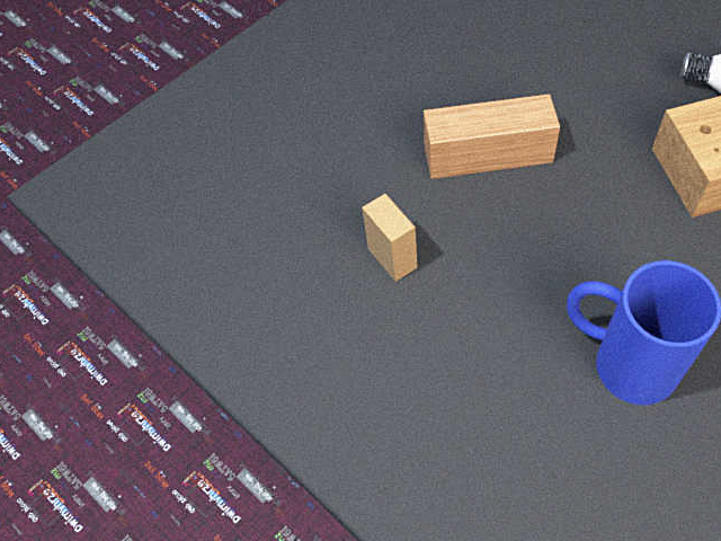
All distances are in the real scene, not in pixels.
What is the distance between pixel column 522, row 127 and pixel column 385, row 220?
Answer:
About 161 mm.
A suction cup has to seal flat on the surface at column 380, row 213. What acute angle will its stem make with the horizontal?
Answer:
About 90 degrees.
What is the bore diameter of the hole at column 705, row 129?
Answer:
About 11 mm.
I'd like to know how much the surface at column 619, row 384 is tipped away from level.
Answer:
About 90 degrees.
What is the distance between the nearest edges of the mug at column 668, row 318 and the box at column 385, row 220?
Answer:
About 135 mm.
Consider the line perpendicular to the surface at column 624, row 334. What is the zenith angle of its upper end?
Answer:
About 90 degrees.
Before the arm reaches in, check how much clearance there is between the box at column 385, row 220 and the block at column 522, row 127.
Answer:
About 74 mm.
